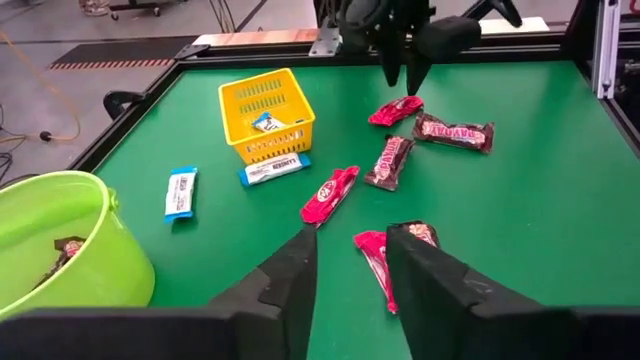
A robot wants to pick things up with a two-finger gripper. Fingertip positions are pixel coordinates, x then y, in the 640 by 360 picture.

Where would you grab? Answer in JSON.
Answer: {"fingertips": [[163, 199], [202, 189]]}

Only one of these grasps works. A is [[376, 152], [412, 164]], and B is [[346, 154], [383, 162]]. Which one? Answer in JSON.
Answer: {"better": "A", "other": "finger_hits_object"}

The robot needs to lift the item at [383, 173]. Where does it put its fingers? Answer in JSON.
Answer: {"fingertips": [[373, 159], [412, 168]]}

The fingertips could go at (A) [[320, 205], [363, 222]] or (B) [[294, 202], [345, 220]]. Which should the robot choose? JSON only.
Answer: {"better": "B", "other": "finger_hits_object"}

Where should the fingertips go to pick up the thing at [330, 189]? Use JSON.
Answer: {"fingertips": [[313, 189], [350, 202]]}

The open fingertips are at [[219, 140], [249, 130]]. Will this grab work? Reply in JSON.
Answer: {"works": true}

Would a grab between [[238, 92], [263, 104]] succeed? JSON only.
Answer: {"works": true}

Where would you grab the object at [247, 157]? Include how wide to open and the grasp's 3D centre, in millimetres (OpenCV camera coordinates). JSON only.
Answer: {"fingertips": [[213, 130], [253, 127]], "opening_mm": 61, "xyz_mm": [-128, -78, 462]}

